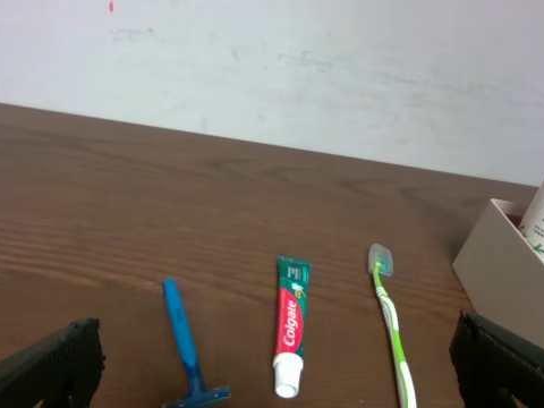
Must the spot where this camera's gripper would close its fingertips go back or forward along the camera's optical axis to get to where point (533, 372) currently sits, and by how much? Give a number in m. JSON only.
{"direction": "back", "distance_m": 0.027}

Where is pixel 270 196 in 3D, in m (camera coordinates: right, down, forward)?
(-0.002, -0.010, 0.478)

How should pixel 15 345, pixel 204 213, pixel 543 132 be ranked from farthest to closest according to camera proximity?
1. pixel 543 132
2. pixel 204 213
3. pixel 15 345

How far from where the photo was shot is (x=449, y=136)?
616mm

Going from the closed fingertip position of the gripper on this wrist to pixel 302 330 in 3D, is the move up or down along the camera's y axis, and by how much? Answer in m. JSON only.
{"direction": "down", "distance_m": 0.063}

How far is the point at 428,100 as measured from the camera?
1.904 feet

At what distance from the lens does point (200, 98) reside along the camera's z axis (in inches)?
22.48

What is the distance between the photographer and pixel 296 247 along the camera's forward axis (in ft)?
1.307

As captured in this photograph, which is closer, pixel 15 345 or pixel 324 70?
pixel 15 345

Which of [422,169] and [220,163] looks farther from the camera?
[422,169]

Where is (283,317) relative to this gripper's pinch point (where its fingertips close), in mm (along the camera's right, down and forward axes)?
(11, 56, 194)

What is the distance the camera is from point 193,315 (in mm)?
299

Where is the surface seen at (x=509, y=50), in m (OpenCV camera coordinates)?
(0.351, -0.227, 0.542)

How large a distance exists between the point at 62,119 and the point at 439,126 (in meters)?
0.596

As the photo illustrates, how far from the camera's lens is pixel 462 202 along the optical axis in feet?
1.868

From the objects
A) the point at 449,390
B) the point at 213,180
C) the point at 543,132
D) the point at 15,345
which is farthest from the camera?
the point at 543,132

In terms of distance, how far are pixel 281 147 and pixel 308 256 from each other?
272mm

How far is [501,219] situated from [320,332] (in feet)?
0.664

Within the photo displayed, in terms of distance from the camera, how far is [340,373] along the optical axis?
279 millimetres

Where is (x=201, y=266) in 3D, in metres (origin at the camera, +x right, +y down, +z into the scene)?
(-0.067, 0.060, 0.349)

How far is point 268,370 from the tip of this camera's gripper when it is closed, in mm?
197

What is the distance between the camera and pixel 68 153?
47.8cm

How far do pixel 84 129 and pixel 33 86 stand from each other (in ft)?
0.366

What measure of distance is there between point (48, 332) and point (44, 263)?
76 millimetres

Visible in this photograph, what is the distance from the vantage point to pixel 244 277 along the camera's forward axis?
0.347 meters

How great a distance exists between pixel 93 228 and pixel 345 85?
408mm
